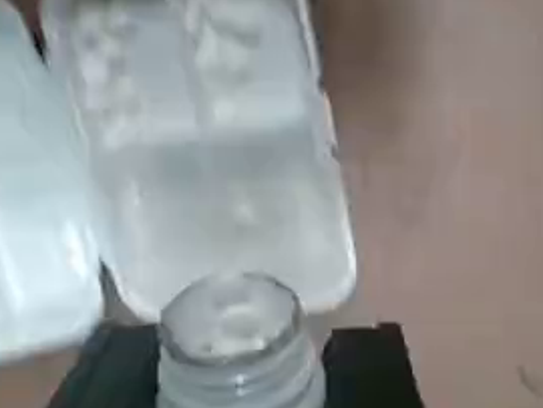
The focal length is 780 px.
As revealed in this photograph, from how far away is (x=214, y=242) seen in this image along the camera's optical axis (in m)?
0.232

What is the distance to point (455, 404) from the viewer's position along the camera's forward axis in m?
0.274

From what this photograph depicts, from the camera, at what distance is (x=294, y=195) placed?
0.221m

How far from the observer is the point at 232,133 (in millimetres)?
219

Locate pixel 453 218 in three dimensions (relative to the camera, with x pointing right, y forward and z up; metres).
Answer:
(0.058, 0.249, -0.004)

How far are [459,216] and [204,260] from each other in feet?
0.269

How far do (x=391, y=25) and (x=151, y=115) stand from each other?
7.5 cm

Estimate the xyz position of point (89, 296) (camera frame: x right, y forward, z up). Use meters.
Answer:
(-0.056, 0.248, -0.028)

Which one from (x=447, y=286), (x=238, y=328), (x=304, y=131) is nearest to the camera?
(x=238, y=328)

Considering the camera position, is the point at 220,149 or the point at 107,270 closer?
the point at 220,149

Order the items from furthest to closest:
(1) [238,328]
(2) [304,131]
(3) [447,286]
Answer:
1. (3) [447,286]
2. (2) [304,131]
3. (1) [238,328]

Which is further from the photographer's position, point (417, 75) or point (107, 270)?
point (107, 270)

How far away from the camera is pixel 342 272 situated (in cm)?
22.7

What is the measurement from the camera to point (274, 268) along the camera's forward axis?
0.760ft

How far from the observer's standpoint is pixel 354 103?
0.236m

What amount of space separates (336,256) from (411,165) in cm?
4.0

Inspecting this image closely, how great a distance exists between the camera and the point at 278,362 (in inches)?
4.82

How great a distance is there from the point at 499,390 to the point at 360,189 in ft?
0.289

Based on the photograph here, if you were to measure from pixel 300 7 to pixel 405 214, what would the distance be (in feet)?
0.266

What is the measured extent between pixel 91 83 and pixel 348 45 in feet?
0.250

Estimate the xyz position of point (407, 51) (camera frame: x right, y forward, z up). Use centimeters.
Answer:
(4.1, 23.0, 4.6)

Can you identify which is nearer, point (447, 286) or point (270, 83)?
point (270, 83)

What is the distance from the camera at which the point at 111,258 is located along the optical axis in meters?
0.241
